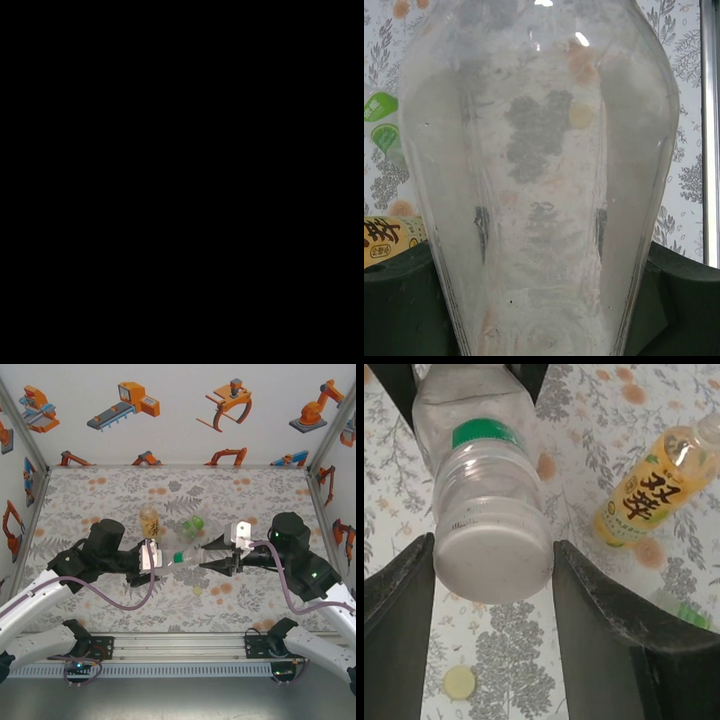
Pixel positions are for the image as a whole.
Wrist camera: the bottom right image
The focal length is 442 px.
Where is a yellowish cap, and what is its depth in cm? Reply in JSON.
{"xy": [460, 681], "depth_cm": 42.2}
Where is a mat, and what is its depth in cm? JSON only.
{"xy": [643, 371], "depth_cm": 70.6}
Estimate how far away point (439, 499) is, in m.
0.157
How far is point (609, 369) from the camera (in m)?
0.690
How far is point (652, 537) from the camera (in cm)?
55.2
